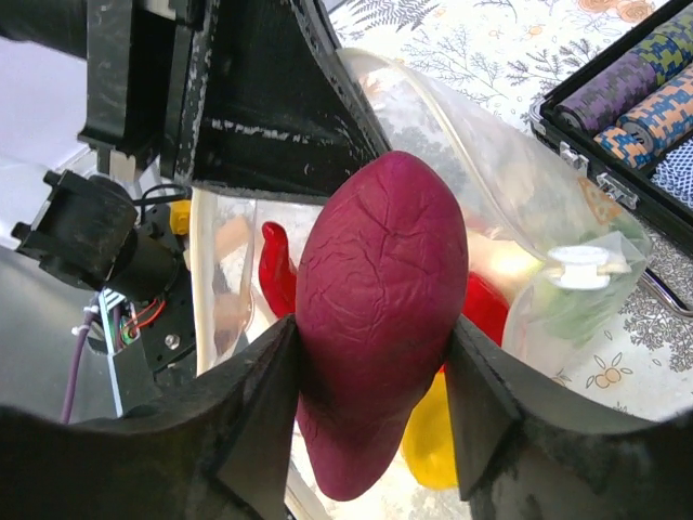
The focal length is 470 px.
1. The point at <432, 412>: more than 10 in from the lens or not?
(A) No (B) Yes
(A)
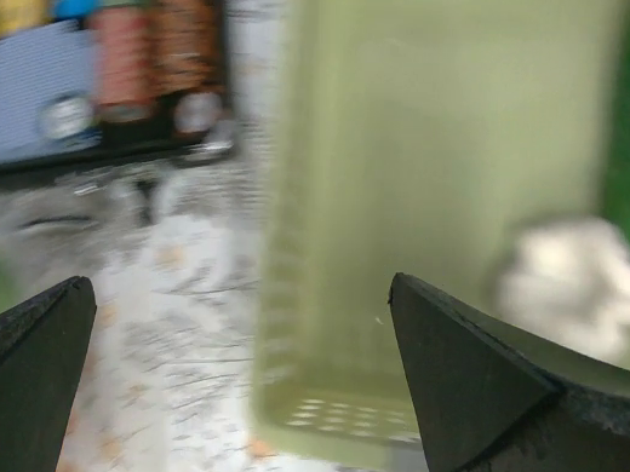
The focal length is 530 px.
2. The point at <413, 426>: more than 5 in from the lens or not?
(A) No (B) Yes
(B)
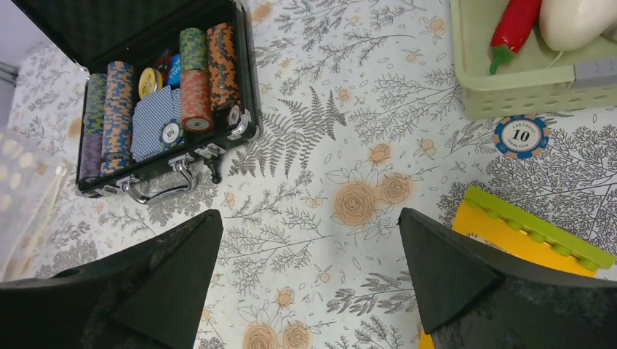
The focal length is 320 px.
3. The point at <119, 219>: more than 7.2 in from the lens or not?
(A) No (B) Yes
(B)
